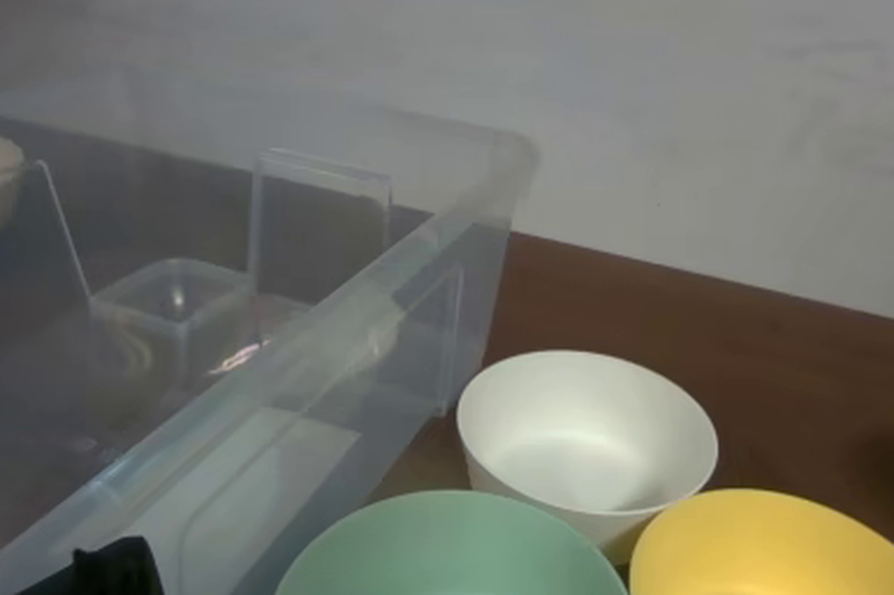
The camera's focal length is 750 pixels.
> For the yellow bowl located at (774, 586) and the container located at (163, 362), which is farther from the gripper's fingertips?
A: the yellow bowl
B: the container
B
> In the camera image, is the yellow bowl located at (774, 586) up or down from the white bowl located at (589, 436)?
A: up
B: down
B
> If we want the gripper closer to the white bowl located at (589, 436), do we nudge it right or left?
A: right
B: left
A
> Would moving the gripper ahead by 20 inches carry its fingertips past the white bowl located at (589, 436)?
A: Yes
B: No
A
